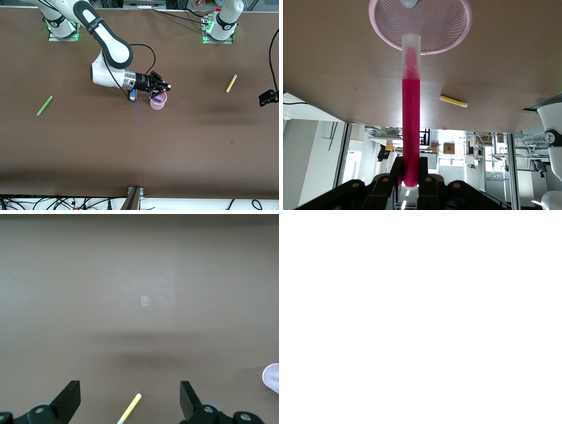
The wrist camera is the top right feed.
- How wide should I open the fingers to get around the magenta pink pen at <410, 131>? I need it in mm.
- 13 mm
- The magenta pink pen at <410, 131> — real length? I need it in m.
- 0.121 m
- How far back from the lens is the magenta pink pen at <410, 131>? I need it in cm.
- 13.4 cm
